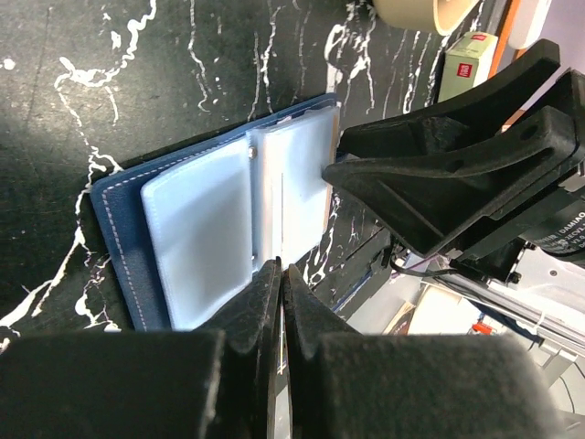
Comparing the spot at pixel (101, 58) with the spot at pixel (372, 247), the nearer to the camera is the spot at pixel (101, 58).
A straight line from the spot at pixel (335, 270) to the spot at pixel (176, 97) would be 26.1 cm long.
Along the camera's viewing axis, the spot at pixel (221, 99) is 15.8 cm out.
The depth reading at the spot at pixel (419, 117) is 21.0 cm.
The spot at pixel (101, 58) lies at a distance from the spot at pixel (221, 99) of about 5.5 cm.
